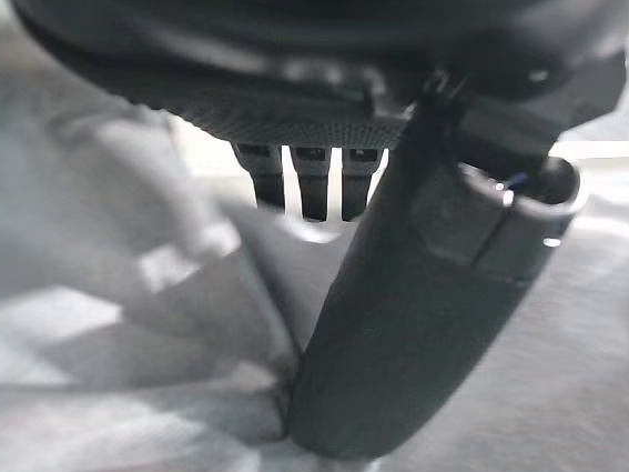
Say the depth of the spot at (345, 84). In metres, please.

0.056 m

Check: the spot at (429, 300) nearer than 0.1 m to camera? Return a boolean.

True

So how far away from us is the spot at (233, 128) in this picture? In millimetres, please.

77 mm

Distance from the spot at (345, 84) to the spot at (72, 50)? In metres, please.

0.043 m

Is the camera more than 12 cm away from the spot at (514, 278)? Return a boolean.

False

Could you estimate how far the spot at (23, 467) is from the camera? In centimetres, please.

7.8 cm

